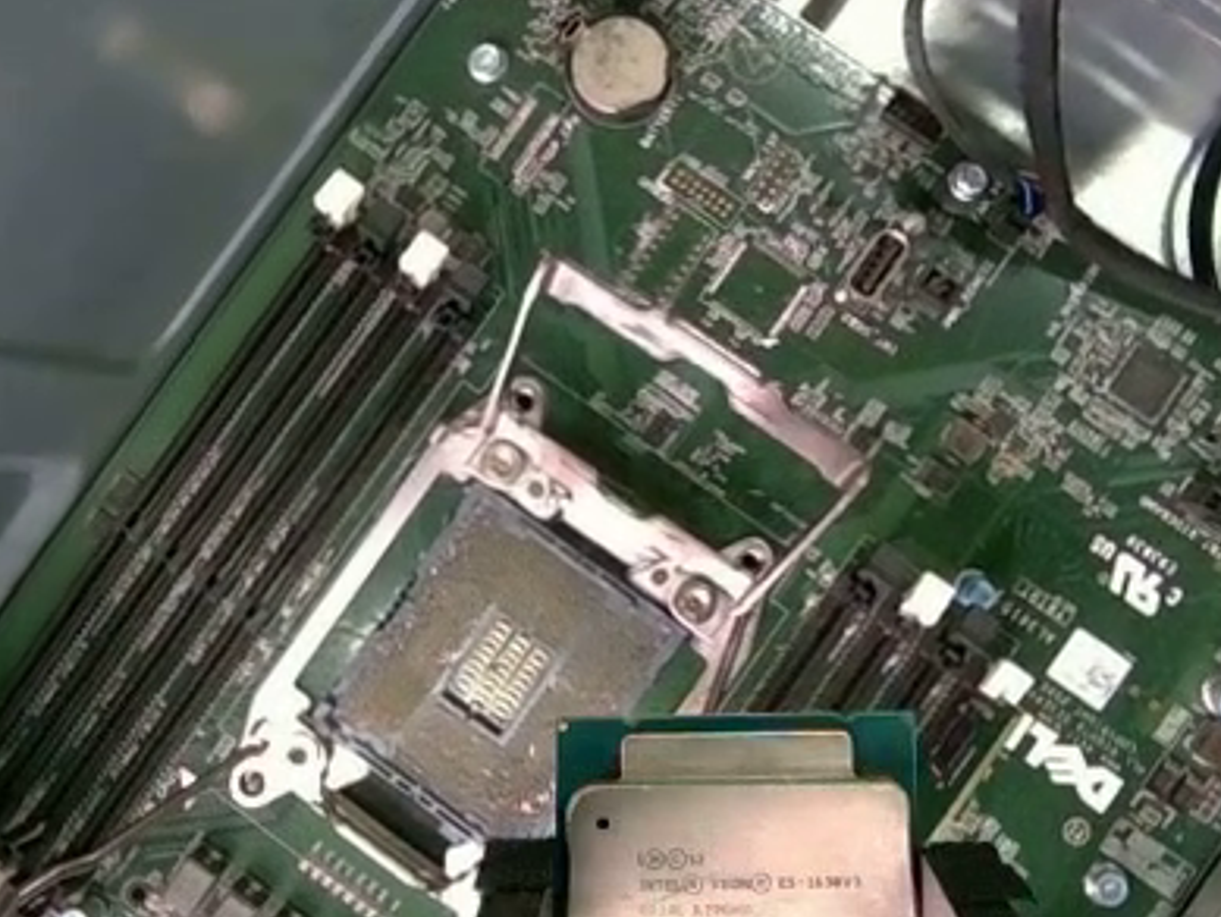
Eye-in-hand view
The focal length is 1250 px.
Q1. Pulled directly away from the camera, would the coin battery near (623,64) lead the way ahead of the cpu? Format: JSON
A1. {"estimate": "yes"}

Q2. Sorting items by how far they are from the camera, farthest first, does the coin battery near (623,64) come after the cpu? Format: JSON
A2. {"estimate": "no"}

